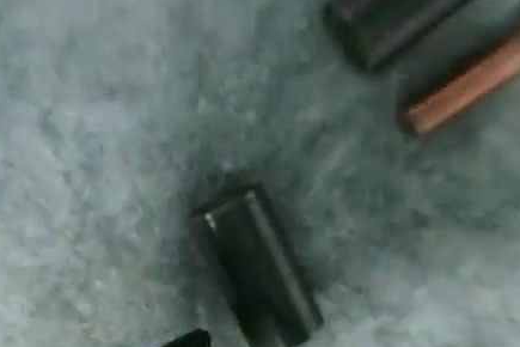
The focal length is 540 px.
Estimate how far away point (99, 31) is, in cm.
11.4
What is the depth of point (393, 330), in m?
0.129
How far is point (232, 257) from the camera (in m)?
0.112
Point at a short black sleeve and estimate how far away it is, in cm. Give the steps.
Position in the image: (255, 268)
Opposite edges: (220, 288), (295, 252)
Apparent size = √((295 − 220)² + (288 − 252)²) = 83 px
True size ≈ 1.8 cm
Distance from the camera = focal length × true size ÷ apparent size = 540 × 1.8 ÷ 83 = 11.7 cm
